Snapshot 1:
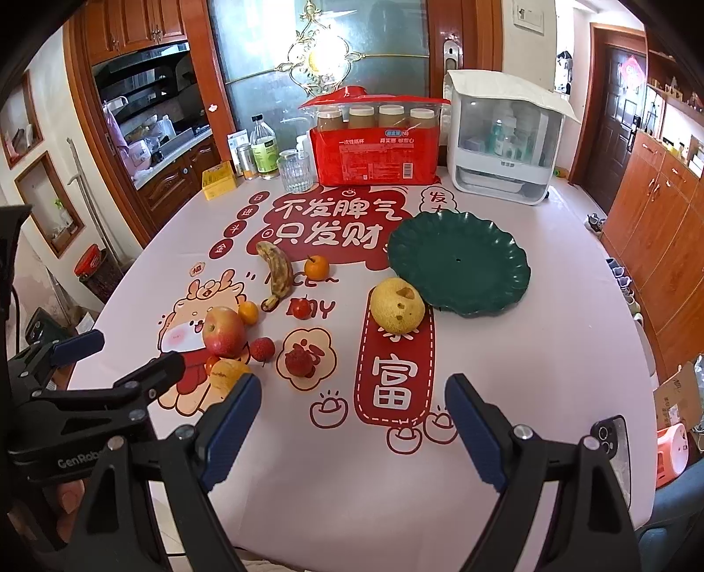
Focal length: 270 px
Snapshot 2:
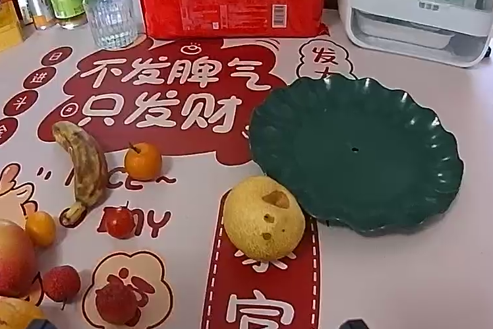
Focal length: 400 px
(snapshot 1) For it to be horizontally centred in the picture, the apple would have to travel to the right.
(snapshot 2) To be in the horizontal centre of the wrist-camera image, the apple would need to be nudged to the right.
